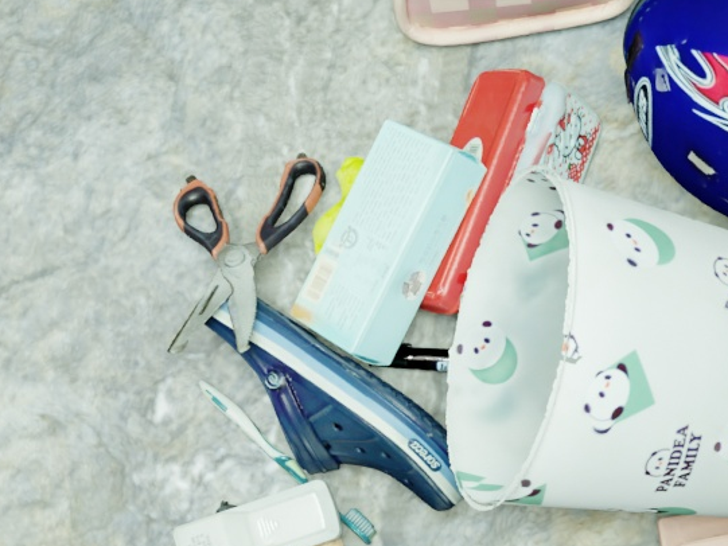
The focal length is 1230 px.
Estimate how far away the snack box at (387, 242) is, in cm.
93.6
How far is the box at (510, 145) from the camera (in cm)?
97.8
